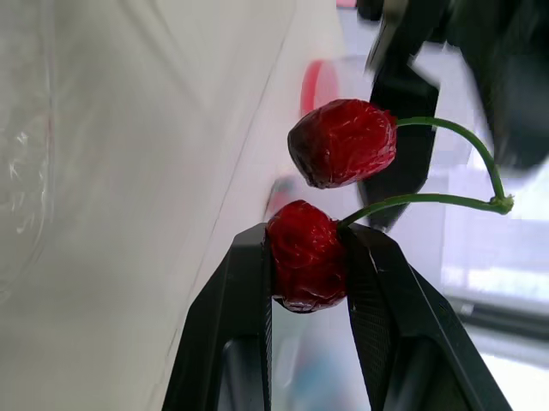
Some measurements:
**Question:** distance from camera to point <377, 62>?
**Answer:** ~13.4 centimeters.

**Question:** Point <305, 265> is how far from point <377, 62>?
**Answer:** ~9.5 centimeters.

**Question:** How much extra distance from the camera does point <111, 18> have compared with point <330, 119>?
**Answer:** ~13.4 centimeters.

